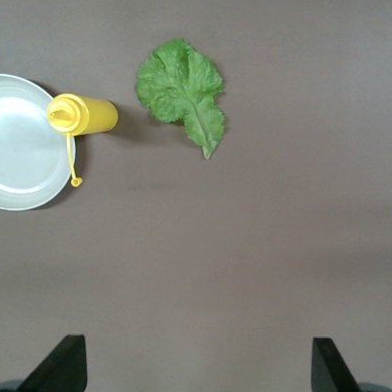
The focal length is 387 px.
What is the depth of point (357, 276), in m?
0.641
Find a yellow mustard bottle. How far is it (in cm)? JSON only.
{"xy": [86, 115], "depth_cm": 45.0}
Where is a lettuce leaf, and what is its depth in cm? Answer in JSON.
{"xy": [183, 90], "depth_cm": 56.1}
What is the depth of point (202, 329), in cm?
66.8
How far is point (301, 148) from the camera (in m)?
0.592
